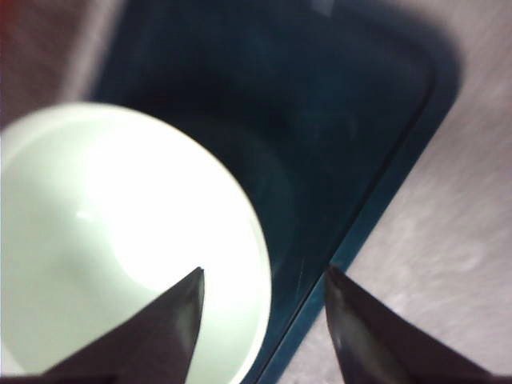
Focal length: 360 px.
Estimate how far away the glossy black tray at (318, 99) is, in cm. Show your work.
True size ≈ 15.7 cm
Edges: (108, 59), (372, 227)
Size in the image = √((372 - 108)² + (227 - 59)²) = 313 px
Depth = focal length · true size / size in the image = 360 · 15.7 / 313 = 18.1 cm
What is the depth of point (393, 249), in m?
0.184
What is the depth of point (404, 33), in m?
0.161
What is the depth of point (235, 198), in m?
0.128
